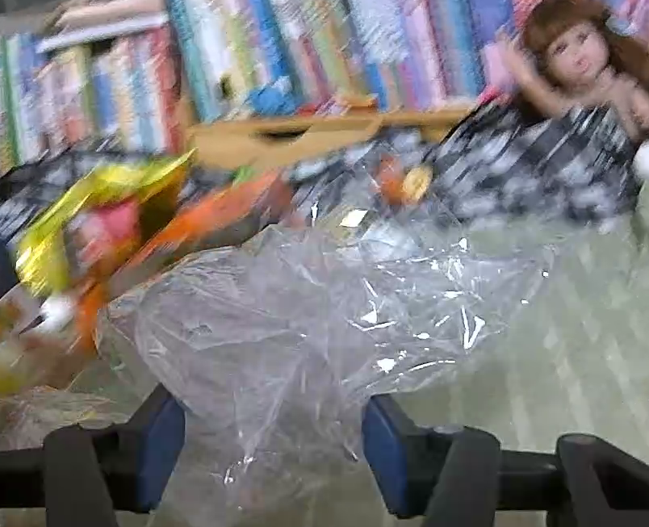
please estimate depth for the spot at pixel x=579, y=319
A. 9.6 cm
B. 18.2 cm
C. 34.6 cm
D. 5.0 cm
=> C
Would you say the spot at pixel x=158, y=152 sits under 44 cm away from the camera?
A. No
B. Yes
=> A
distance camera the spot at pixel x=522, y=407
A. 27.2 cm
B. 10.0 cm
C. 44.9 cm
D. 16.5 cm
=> A
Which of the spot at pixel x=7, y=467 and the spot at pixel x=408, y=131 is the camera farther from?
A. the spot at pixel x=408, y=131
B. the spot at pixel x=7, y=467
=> A
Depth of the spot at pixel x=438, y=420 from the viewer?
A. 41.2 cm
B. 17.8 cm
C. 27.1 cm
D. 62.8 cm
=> C
